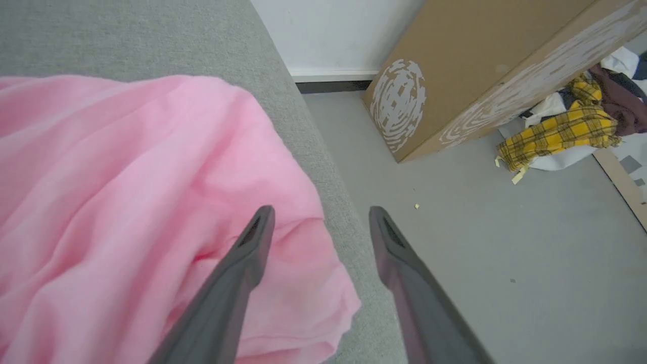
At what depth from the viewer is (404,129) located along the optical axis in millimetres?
732

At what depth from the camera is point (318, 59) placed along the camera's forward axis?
67.4 centimetres

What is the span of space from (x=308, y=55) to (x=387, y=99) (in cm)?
27.0

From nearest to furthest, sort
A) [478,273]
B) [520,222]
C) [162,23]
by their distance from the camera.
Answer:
1. [162,23]
2. [478,273]
3. [520,222]

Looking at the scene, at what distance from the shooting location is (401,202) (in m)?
0.715

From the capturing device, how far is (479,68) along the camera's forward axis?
516 millimetres

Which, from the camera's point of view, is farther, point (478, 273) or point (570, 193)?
point (570, 193)

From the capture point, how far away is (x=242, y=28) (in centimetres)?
25.8

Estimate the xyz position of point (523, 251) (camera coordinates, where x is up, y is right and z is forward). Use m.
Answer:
(-0.224, 0.658, 0.790)

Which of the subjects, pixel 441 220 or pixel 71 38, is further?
pixel 441 220

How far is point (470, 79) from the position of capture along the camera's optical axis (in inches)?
21.18

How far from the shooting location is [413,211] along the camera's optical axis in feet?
2.347

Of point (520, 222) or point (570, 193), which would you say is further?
point (570, 193)

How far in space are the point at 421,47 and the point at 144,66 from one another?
26.22 inches

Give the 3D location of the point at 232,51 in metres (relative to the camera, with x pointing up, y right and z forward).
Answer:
(0.122, -0.083, 0.231)

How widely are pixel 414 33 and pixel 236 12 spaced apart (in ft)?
1.883

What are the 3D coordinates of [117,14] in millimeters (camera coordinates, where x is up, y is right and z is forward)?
(139, -169, 198)

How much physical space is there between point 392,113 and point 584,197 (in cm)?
100.8

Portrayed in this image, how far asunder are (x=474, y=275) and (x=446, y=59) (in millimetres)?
574

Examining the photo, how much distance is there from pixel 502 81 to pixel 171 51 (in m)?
0.573

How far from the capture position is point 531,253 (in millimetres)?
796

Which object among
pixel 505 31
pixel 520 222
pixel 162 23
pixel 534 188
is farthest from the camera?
pixel 534 188

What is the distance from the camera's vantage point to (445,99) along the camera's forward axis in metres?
0.602
